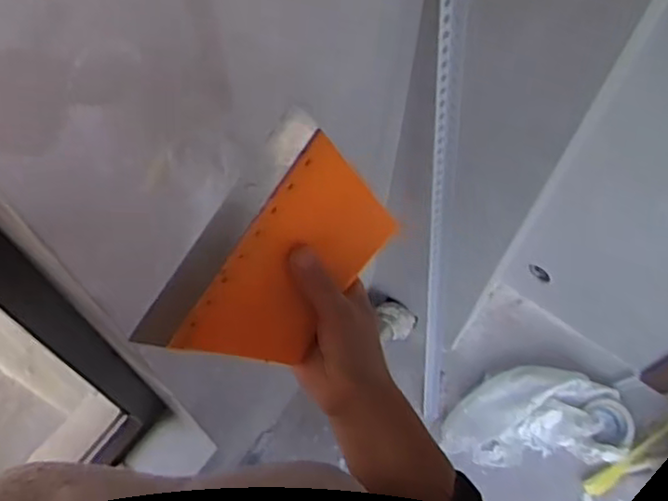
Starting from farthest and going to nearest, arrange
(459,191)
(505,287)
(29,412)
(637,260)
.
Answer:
(29,412)
(505,287)
(637,260)
(459,191)

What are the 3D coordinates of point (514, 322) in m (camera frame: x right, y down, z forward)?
(0.434, 0.173, 1.684)

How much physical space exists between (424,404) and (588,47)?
0.937m

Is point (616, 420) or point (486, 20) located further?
point (616, 420)

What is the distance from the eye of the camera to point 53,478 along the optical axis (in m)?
0.352

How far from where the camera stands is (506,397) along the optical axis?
141.3cm

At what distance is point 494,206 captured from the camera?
3.267ft

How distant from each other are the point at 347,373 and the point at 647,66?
0.965 metres

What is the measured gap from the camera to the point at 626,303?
147.7 cm

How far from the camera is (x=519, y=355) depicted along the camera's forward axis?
1737 millimetres

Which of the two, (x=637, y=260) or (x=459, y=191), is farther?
(x=637, y=260)

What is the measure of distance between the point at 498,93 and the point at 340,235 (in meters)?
0.458

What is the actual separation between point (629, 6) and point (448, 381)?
3.239 ft

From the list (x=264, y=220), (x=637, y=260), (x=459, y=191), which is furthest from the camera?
(x=637, y=260)

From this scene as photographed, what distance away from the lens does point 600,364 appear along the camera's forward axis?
1.643m

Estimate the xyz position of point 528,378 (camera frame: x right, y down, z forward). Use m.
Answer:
(0.408, 0.268, 1.472)

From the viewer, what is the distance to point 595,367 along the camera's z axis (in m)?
1.660

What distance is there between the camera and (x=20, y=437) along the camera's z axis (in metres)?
2.028

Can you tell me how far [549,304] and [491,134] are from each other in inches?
31.85

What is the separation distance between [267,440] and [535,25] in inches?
41.03

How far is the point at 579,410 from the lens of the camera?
4.764 feet

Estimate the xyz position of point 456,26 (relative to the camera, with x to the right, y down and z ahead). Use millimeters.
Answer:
(128, -234, 734)

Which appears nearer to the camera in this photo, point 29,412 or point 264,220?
point 264,220
